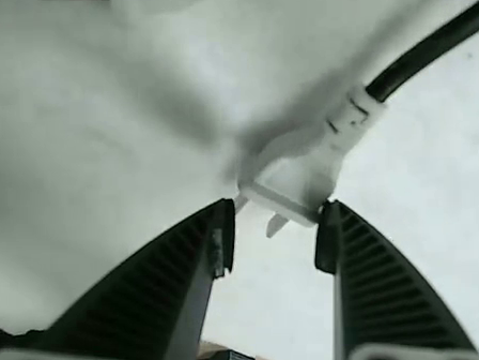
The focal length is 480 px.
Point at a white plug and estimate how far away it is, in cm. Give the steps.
Location: (309, 149)
Edge pixels: (267, 207), (368, 94)
Size in the image = √((368 - 267)² + (207 - 94)²) = 152 px
Real size ≈ 3.6 cm
Depth = focal length · real size / size in the image = 480 · 3.6 / 152 = 11.4 cm
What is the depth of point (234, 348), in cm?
20.5
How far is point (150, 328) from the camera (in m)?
0.09
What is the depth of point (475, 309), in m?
0.16
